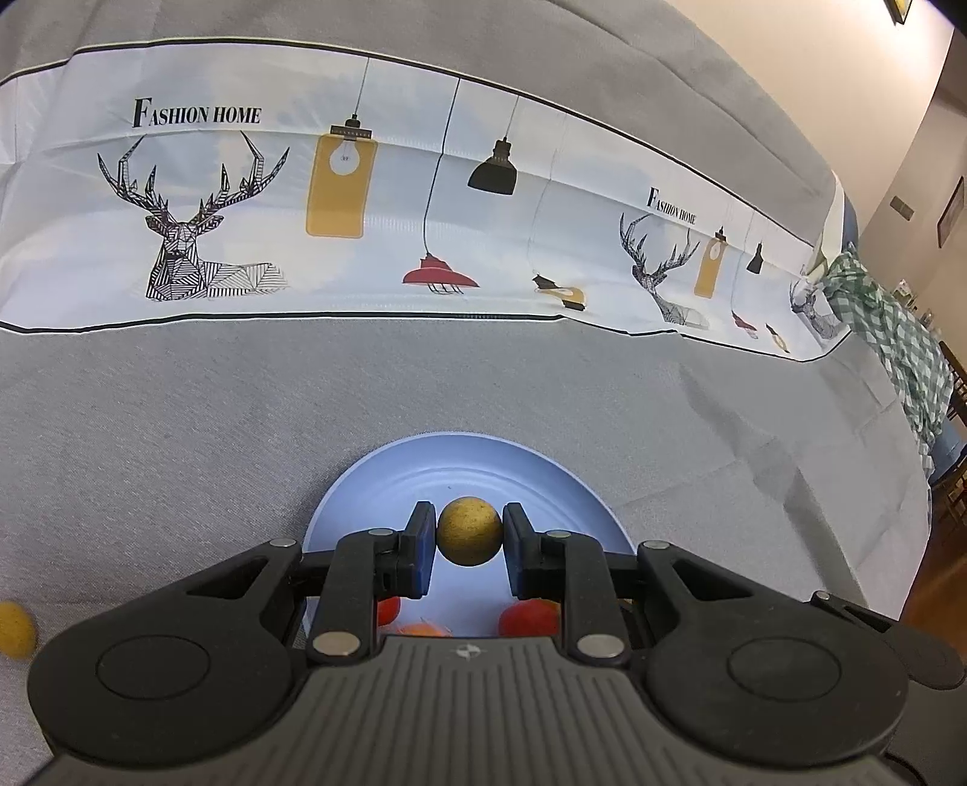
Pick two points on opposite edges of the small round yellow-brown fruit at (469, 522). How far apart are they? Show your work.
Real size ≈ 2.2 cm
Edge pixels: (469, 496), (469, 566)
Size in the image = 566 − 496 = 70 px
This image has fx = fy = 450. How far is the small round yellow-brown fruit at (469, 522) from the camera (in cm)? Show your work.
Depth = focal length × real size ÷ size in the image = 450 × 2.2 ÷ 70 = 14.1 cm
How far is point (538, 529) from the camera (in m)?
0.277
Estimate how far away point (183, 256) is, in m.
0.327
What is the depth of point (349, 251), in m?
0.411
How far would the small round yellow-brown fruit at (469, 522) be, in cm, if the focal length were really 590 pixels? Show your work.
Depth = focal length × real size ÷ size in the image = 590 × 2.2 ÷ 70 = 18.5 cm
